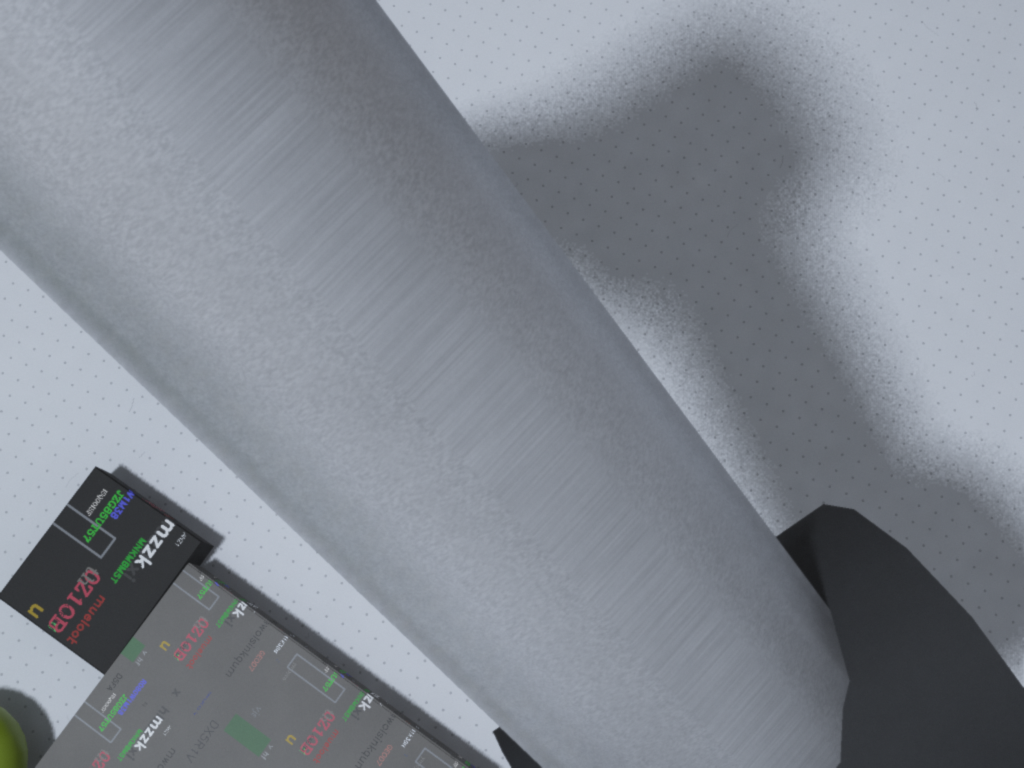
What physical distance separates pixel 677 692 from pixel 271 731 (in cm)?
44.7

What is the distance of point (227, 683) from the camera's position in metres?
0.666

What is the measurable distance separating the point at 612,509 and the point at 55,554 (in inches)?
20.31

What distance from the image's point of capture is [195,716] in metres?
0.663

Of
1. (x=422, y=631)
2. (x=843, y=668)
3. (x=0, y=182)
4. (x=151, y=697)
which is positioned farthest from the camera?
(x=151, y=697)

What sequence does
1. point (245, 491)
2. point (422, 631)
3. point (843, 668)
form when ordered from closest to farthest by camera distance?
point (422, 631) → point (843, 668) → point (245, 491)

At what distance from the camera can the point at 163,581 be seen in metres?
0.680

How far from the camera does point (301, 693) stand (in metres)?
0.665

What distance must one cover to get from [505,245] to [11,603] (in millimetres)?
540

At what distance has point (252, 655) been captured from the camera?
66.9 centimetres

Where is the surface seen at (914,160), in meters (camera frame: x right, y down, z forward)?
(0.230, -0.127, 0.757)

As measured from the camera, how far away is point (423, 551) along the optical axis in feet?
0.754

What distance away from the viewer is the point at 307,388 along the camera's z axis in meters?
0.209

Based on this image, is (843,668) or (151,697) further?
(151,697)

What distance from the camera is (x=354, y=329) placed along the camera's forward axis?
0.670 ft

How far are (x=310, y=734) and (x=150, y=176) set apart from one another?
51.9 centimetres

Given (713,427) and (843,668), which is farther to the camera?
(713,427)

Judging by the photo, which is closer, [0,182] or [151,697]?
[0,182]

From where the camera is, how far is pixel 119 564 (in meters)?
0.681

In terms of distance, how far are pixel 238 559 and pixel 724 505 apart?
1.605ft

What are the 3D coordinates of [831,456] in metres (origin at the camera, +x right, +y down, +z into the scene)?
(0.174, 0.039, 0.722)

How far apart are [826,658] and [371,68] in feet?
0.529

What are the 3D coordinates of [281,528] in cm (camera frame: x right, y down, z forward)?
(-12.4, 7.8, 71.3)
